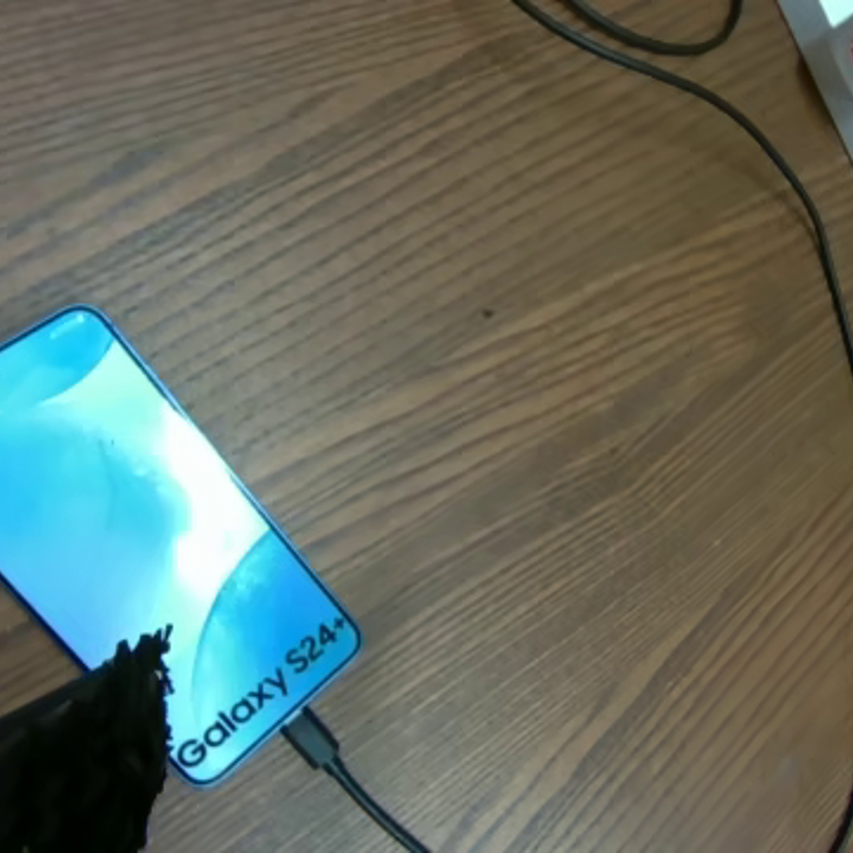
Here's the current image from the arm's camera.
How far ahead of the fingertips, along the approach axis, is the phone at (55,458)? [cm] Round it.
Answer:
I'd say 15 centimetres.
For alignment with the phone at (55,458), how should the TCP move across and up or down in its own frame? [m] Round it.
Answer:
It's 0.16 metres left and 0.05 metres down.
